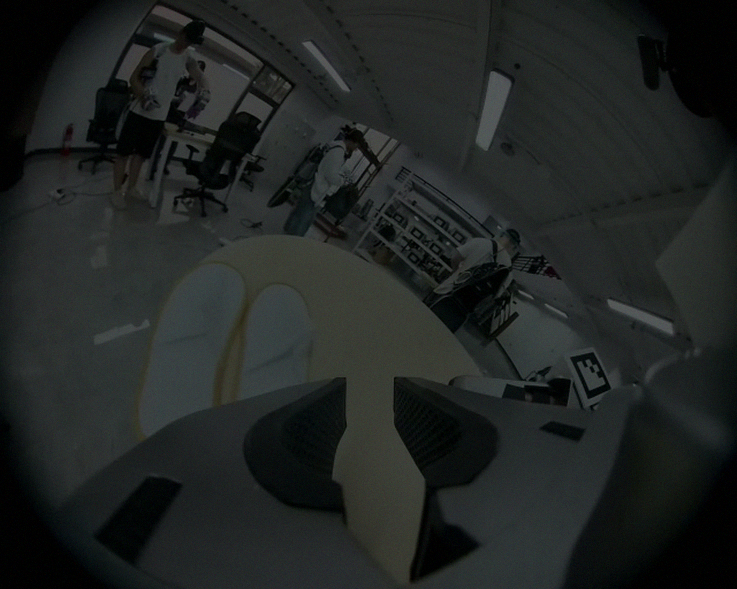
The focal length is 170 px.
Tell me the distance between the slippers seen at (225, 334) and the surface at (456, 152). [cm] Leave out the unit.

419

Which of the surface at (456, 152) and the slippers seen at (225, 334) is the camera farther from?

surface at (456, 152)

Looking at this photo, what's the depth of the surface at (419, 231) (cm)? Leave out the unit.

307

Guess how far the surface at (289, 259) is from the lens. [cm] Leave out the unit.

46

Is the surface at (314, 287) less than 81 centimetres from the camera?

Yes.

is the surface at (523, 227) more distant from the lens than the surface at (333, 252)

Yes.

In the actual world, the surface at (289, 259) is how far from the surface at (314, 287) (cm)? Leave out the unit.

11

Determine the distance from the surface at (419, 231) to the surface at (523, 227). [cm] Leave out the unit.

217

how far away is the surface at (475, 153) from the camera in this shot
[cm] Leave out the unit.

228

